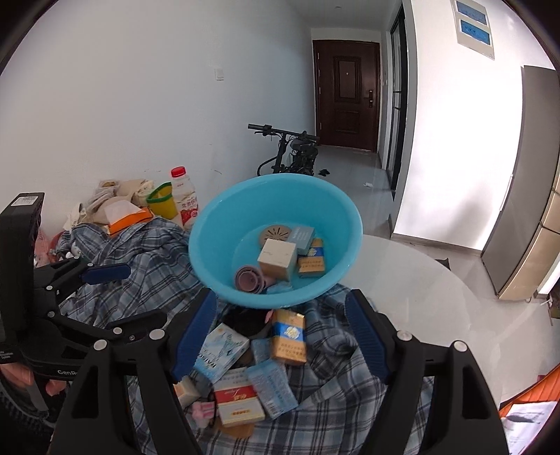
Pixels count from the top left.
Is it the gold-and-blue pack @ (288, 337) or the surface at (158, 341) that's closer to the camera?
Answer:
the surface at (158, 341)
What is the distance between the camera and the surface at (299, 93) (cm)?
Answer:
258.5 centimetres
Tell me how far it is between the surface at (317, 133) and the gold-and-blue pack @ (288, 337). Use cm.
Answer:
421.1 centimetres
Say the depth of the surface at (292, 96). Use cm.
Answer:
237.3 centimetres
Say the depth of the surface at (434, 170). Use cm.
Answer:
118.6 centimetres
